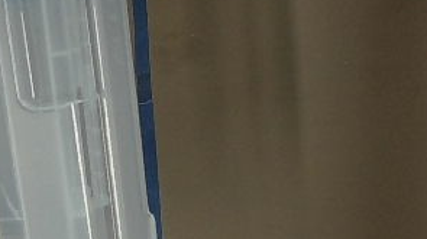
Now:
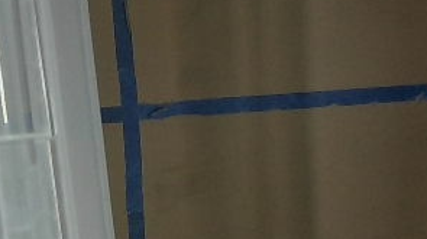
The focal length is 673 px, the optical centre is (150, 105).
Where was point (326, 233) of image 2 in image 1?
[307, 93]
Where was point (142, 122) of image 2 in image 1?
out of view
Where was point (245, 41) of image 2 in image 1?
out of view
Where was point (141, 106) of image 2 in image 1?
out of view
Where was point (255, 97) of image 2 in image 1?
out of view
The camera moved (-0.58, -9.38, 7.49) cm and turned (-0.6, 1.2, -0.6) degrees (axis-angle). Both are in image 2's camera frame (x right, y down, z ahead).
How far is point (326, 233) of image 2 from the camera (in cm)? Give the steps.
In image 1: (307, 93)
Lens distortion: small
Without the rotation = (307, 93) rotated by (0.6, -1.2, 0.6) degrees = (292, 88)
Shift in y = 88 - 233 = -145 px
Pixels from centre = 88 - 105 = -17 px
Depth = (focal length · move down - pixels from centre · move ahead) / shift = (673 · (-9.38) - (-17) · 7.49) / (-145) = (-6312.74 - (-127.33)) / (-145) = -6185.41 / (-145) = 42.7 cm
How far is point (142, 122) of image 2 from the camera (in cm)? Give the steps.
In image 1: out of view, so can't triangulate
Depth ≈ 40.2 cm
